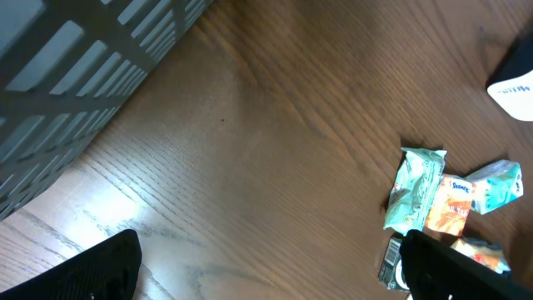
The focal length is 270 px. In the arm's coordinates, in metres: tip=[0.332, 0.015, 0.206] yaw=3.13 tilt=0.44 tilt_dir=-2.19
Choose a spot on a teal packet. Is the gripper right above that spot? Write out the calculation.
Teal packet: at (417, 182)
Spot straight below the gripper: (218, 162)
Error right in the picture ≈ 0.239 m
Error up in the picture ≈ -0.027 m
Picture right, in the arm's axes = (cos(yaw), sin(yaw)) = (cos(3.13), sin(3.13)) = (-1.000, 0.012)
Picture up, in the arm's axes = (-sin(yaw), cos(yaw)) = (-0.012, -1.000)
Move = error right × picture right + error up × picture up = 0.239 × (-1.000, 0.012) + (-0.027) × (-0.012, -1.000) = (-0.239, 0.030) m
Goal = tip + move = (0.332, 0.015) + (-0.239, 0.030) = (0.093, 0.045) m
Length of the move = √((-0.239)² + 0.030²) = 0.241 m
Lined up (within 0.02 m)? 0.241 ≥ 0.02, so no
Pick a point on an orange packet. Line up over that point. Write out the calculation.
Orange packet: at (452, 201)
Spot straight below the gripper: (218, 162)
Error right in the picture ≈ 0.297 m
Error up in the picture ≈ -0.056 m
Picture right, in the arm's axes = (cos(yaw), sin(yaw)) = (cos(3.13), sin(3.13)) = (-1.000, 0.012)
Picture up, in the arm's axes = (-sin(yaw), cos(yaw)) = (-0.012, -1.000)
Move = error right × picture right + error up × picture up = 0.297 × (-1.000, 0.012) + (-0.056) × (-0.012, -1.000) = (-0.296, 0.060) m
Goal = tip + move = (0.332, 0.015) + (-0.296, 0.060) = (0.036, 0.075) m
Length of the move = √((-0.296)² + 0.060²) = 0.302 m
Lined up to begin with (within 0.02 m)? 0.302 ≥ 0.02, so no
